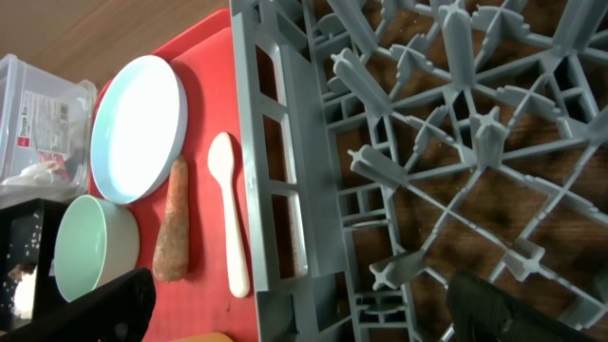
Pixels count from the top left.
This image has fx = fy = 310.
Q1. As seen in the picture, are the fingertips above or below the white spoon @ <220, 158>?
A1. Below.

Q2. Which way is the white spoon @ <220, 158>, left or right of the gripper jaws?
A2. Left.

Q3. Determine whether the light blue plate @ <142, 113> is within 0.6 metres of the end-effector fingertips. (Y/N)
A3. Y.

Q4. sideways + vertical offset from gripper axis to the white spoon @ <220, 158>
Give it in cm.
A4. 8.0 centimetres left; 4.3 centimetres down.

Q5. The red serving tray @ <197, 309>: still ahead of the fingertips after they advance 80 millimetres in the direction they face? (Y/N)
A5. Y.

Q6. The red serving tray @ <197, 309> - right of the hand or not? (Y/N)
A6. N.

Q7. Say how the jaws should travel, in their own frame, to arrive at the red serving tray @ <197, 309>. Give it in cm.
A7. 10.2 centimetres left; 17.6 centimetres down; 14.3 centimetres forward.

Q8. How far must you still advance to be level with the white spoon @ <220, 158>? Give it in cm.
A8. 20.7 centimetres.

